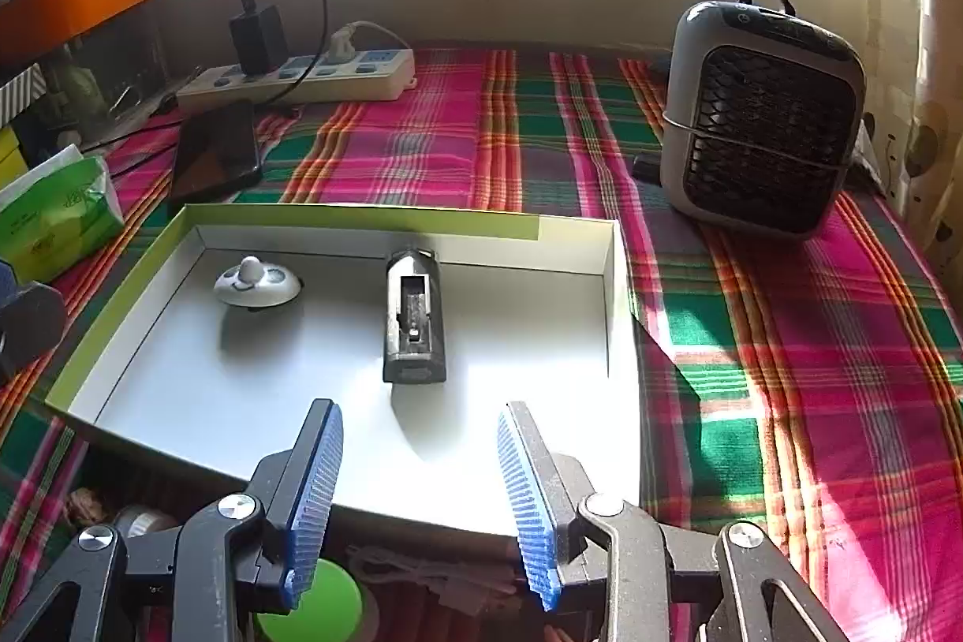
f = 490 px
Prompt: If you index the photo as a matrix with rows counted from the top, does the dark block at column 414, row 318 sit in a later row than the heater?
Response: Yes.

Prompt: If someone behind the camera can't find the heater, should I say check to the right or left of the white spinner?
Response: Right.

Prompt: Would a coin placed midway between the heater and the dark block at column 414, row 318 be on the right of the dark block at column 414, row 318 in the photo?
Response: Yes.

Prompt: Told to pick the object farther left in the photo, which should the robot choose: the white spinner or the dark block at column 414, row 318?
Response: The white spinner.

